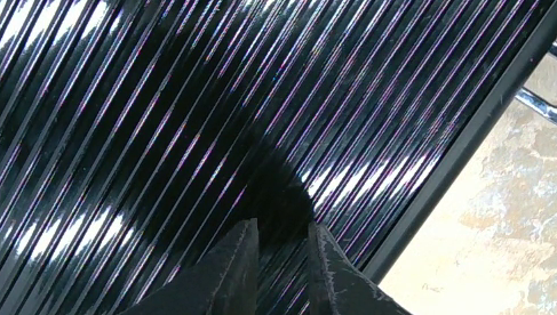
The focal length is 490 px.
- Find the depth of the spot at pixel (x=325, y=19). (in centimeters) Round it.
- 13 centimeters from the camera.
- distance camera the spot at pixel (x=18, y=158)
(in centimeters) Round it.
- 13 centimeters or so.
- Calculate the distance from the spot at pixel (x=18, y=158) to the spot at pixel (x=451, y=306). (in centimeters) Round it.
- They're about 23 centimeters apart.
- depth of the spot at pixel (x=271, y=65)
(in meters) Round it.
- Roughly 0.13 meters.
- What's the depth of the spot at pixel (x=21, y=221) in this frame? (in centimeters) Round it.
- The depth is 14 centimeters.
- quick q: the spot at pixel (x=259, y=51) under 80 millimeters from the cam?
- no
